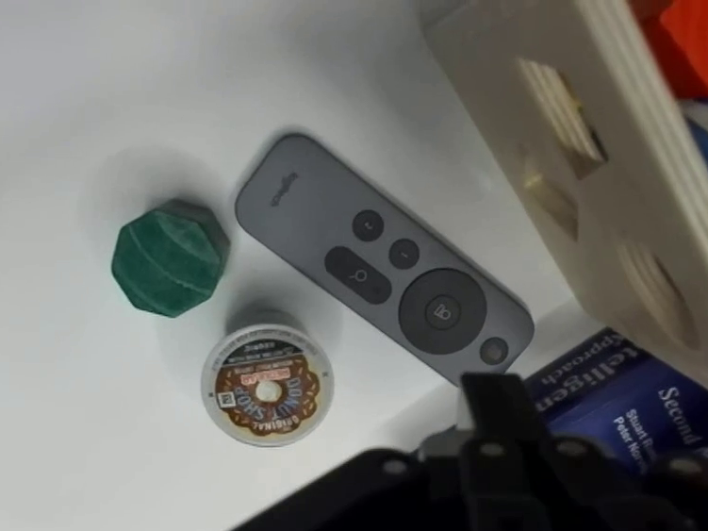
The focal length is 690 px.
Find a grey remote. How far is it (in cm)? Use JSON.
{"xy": [312, 210], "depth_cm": 28.7}
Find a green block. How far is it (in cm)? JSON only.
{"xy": [170, 251], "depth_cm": 25.2}
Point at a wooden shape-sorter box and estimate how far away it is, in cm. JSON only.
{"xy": [684, 265], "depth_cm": 17.8}
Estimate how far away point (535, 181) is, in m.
0.28
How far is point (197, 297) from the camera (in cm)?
25.8
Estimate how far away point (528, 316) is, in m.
0.31
